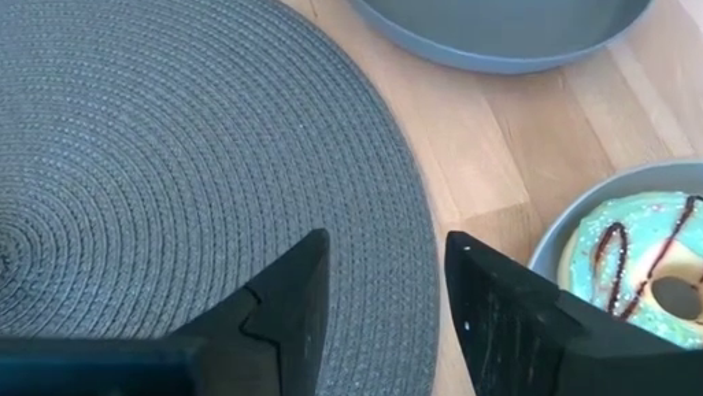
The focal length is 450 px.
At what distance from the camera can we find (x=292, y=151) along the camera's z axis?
0.679 ft

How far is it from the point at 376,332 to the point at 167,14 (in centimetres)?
19.5

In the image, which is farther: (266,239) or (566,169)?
(566,169)

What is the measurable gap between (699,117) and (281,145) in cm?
21.5

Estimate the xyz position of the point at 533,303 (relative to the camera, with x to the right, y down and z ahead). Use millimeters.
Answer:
(28, 16, 70)

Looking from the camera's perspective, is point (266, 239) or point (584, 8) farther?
point (584, 8)

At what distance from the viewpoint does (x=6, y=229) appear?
0.186 metres

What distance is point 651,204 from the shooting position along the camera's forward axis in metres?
0.171

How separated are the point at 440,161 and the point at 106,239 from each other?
15.1cm

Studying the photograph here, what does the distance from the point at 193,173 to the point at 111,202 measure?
1.44 inches

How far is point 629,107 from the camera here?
8.98 inches

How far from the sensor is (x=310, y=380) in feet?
0.274

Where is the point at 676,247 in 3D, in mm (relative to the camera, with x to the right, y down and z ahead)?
(120, 18, 164)

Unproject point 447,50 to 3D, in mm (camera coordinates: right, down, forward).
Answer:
(46, -70, 209)

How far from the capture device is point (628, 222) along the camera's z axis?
0.169 meters

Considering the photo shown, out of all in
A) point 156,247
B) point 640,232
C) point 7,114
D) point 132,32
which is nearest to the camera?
point 640,232

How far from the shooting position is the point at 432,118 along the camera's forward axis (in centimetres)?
21.9

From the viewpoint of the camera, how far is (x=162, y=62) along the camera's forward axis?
0.222 meters

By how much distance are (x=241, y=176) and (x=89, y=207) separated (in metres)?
0.066

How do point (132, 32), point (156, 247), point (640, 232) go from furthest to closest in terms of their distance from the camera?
point (132, 32), point (156, 247), point (640, 232)

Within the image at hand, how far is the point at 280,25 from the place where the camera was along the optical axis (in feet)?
0.773

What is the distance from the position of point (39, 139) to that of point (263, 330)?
0.654ft

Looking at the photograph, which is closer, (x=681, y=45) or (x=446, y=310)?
(x=446, y=310)
